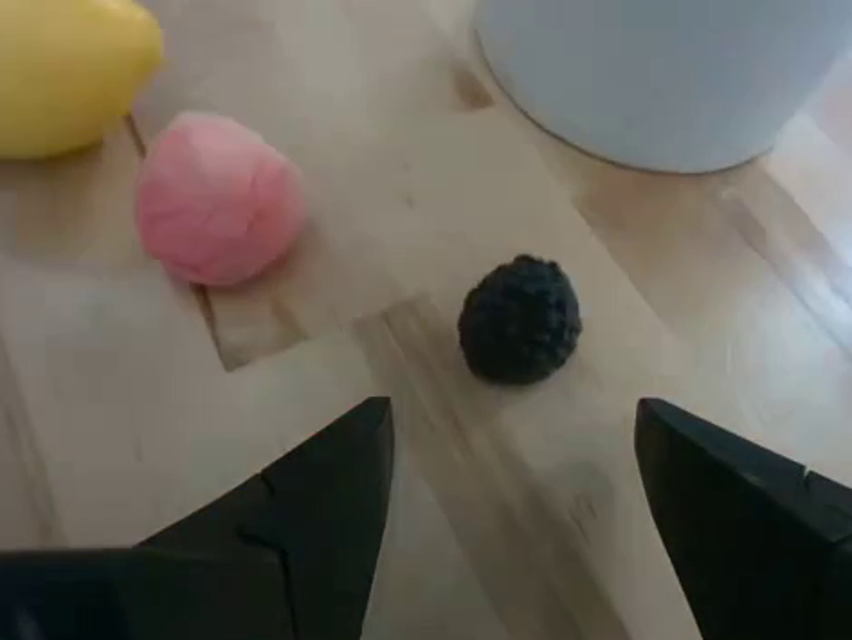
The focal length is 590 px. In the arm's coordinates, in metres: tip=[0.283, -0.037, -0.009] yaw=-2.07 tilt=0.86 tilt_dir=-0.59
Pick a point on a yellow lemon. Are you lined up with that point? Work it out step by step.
Yellow lemon: at (18, 67)
Where the gripper would land if lowered vertically: (524, 434)
Offset right in the image ~ -0.097 m
Offset up in the image ~ 0.055 m
Image right, in the arm's axes = (cos(yaw), sin(yaw)) = (cos(-2.07), sin(-2.07)) = (-0.479, -0.878)
Image up, in the arm's axes = (-sin(yaw), cos(yaw)) = (0.878, -0.479)
Move = offset right * image right + offset up * image up = -0.097 * (-0.479, -0.878) + 0.055 * (0.878, -0.479) = (0.095, 0.059) m
Target = tip + move = (0.283, -0.037) + (0.095, 0.059) = (0.378, 0.022) m
Length of the move = sqrt(0.095**2 + 0.059**2) = 0.112 m
Lined up (within 0.02 m)? 0.112 >= 0.02, so no
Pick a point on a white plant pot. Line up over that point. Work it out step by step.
White plant pot: at (676, 73)
Where the gripper would land if lowered vertically: (524, 434)
Offset right in the image ~ 0.032 m
Offset up in the image ~ 0.075 m
Image right, in the arm's axes = (cos(yaw), sin(yaw)) = (cos(-2.07), sin(-2.07)) = (-0.479, -0.878)
Image up, in the arm's axes = (-sin(yaw), cos(yaw)) = (0.878, -0.479)
Move = offset right * image right + offset up * image up = 0.032 * (-0.479, -0.878) + 0.075 * (0.878, -0.479) = (0.051, -0.064) m
Target = tip + move = (0.283, -0.037) + (0.051, -0.064) = (0.334, -0.101) m
Length of the move = sqrt(0.051**2 + (-0.064)**2) = 0.082 m
Lined up to begin with (within 0.02 m)? 0.082 >= 0.02, so no
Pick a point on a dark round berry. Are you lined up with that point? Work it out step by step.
Dark round berry: at (519, 320)
Where the gripper would land if lowered vertically: (524, 434)
Offset right in the image ~ -0.003 m
Offset up in the image ~ 0.016 m
Image right, in the arm's axes = (cos(yaw), sin(yaw)) = (cos(-2.07), sin(-2.07)) = (-0.479, -0.878)
Image up, in the arm's axes = (-sin(yaw), cos(yaw)) = (0.878, -0.479)
Move = offset right * image right + offset up * image up = -0.003 * (-0.479, -0.878) + 0.016 * (0.878, -0.479) = (0.015, -0.005) m
Target = tip + move = (0.283, -0.037) + (0.015, -0.005) = (0.298, -0.042) m
Length of the move = sqrt(0.015**2 + (-0.005)**2) = 0.016 m
Lined up (within 0.02 m)? 0.016 < 0.02, so yes
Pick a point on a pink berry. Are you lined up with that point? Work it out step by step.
Pink berry: at (218, 199)
Where the gripper would land if lowered vertically: (524, 434)
Offset right in the image ~ -0.058 m
Offset up in the image ~ 0.034 m
Image right, in the arm's axes = (cos(yaw), sin(yaw)) = (cos(-2.07), sin(-2.07)) = (-0.479, -0.878)
Image up, in the arm's axes = (-sin(yaw), cos(yaw)) = (0.878, -0.479)
Move = offset right * image right + offset up * image up = -0.058 * (-0.479, -0.878) + 0.034 * (0.878, -0.479) = (0.058, 0.035) m
Target = tip + move = (0.283, -0.037) + (0.058, 0.035) = (0.341, -0.002) m
Length of the move = sqrt(0.058**2 + 0.035**2) = 0.068 m
Lined up (within 0.02 m)? 0.068 >= 0.02, so no
